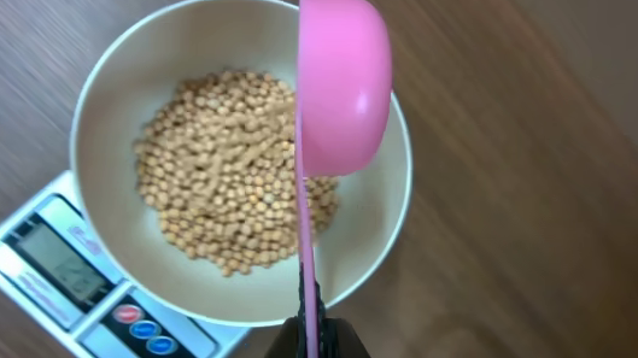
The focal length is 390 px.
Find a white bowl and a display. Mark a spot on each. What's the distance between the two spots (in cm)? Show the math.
White bowl: at (210, 33), depth: about 21.6 cm
Display: at (41, 244), depth: about 23.4 cm
Offset across the image: about 16.1 cm
Depth offset = 23.4 - 21.6 = 1.8 cm
Total distance = sqrt(offset across the image^2 + depth offset^2) = sqrt(16.1^2 + 1.8^2) = 16.2 cm
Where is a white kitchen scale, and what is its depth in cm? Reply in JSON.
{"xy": [151, 350], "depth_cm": 24.3}
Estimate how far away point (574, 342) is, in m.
0.36
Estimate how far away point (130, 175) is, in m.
0.22
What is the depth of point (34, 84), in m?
0.26
